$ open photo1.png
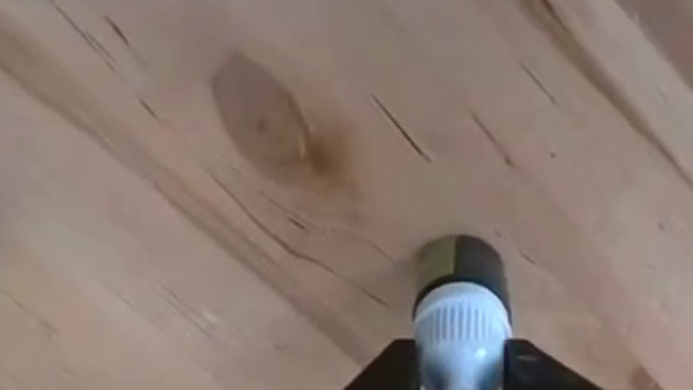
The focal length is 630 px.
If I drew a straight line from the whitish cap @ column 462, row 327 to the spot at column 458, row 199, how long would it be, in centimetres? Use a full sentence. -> In the real scene, the whitish cap @ column 462, row 327 and the spot at column 458, row 199 are separated by 3.5 cm, point to point.
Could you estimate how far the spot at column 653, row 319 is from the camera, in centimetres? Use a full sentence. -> The picture puts the spot at column 653, row 319 at a depth of 12.9 cm.
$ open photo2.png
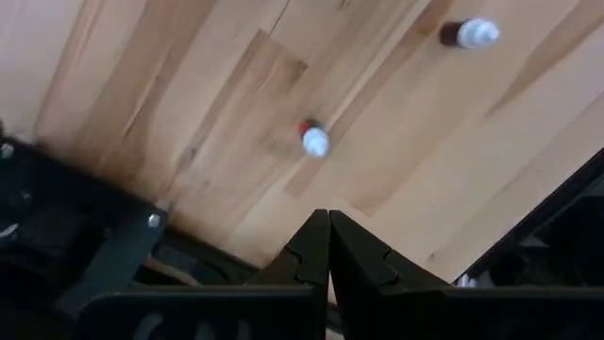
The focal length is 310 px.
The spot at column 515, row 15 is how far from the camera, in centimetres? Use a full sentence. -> From where the picture was taken, the spot at column 515, row 15 is about 23.0 cm away.
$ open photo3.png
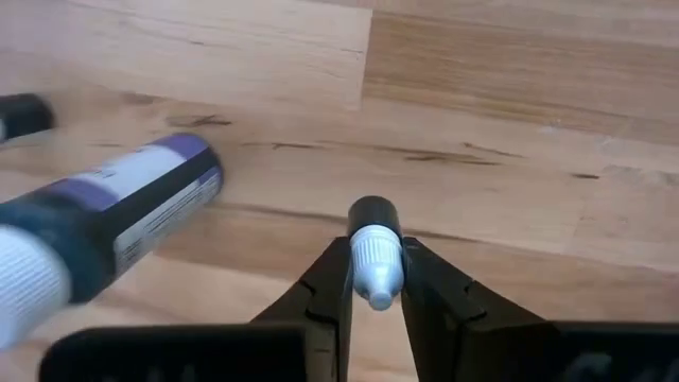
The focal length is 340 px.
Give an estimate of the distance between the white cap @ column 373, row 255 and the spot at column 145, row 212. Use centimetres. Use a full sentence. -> The straight-line distance between the white cap @ column 373, row 255 and the spot at column 145, row 212 is 7.4 cm.
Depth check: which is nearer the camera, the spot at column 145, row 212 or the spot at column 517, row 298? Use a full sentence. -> Of the spot at column 145, row 212 and the spot at column 517, row 298, the shallower in depth is the spot at column 145, row 212.
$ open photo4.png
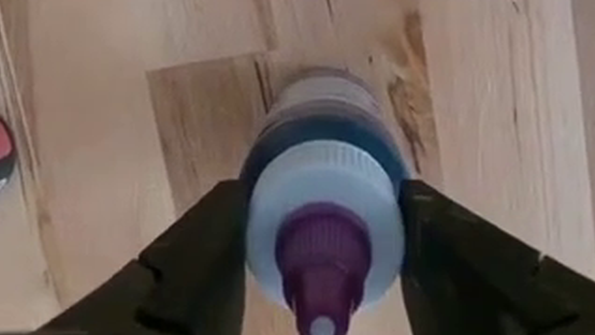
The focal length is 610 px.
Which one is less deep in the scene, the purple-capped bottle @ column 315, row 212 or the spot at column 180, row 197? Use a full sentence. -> Of the spot at column 180, row 197 and the purple-capped bottle @ column 315, row 212, the one nearer the lens is the purple-capped bottle @ column 315, row 212.
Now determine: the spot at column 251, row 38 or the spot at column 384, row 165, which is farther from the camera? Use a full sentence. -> Between the spot at column 384, row 165 and the spot at column 251, row 38, the one that lies farther from the camera is the spot at column 251, row 38.
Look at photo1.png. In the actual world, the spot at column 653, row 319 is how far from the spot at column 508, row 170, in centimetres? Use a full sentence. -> The vector from the spot at column 653, row 319 to the spot at column 508, row 170 has a length of 4.7 cm.
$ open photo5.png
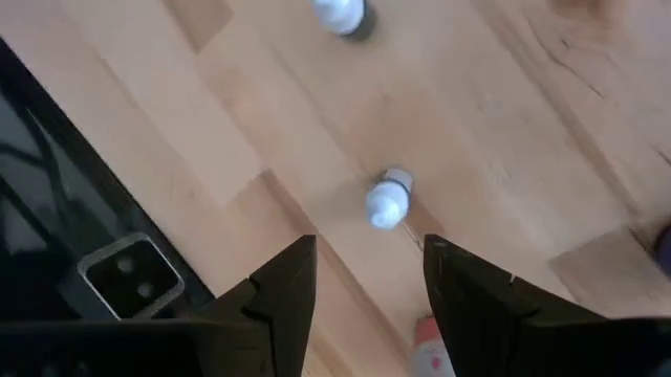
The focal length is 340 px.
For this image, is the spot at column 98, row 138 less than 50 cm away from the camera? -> Yep
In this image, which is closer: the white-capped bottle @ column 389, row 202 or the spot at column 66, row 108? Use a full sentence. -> Of the white-capped bottle @ column 389, row 202 and the spot at column 66, row 108, the camera is closer to the white-capped bottle @ column 389, row 202.
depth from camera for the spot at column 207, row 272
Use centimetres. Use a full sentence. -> The camera is separated from the spot at column 207, row 272 by 22.2 cm.
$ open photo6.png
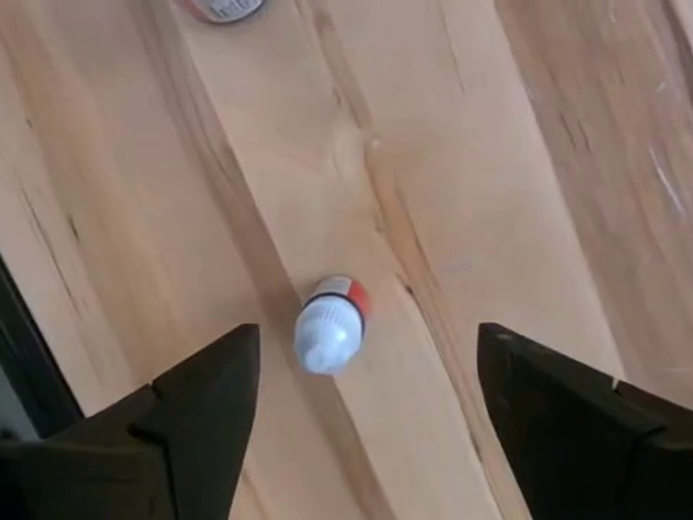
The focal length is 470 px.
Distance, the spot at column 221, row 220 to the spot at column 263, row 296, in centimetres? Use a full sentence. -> Between the spot at column 221, row 220 and the spot at column 263, row 296, the distance is 2.8 cm.
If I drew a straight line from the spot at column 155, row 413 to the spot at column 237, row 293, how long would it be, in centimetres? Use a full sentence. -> In the real scene, the spot at column 155, row 413 and the spot at column 237, row 293 are separated by 9.2 cm, point to point.
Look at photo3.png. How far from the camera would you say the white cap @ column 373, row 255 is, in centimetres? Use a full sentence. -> The z-distance from the camera to the white cap @ column 373, row 255 is 9.8 cm.
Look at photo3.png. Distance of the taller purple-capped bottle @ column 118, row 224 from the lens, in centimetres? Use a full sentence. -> The taller purple-capped bottle @ column 118, row 224 appears at a camera distance of 9.9 cm.
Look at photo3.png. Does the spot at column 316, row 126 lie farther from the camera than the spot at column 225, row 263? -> Nope
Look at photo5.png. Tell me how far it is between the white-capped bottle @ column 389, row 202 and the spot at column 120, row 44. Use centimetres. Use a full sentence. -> The distance from the white-capped bottle @ column 389, row 202 to the spot at column 120, row 44 is 18.0 cm.
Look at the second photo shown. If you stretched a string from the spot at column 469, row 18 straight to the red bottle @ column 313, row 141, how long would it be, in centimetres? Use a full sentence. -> In the real scene, the spot at column 469, row 18 and the red bottle @ column 313, row 141 are separated by 15.1 cm, point to point.
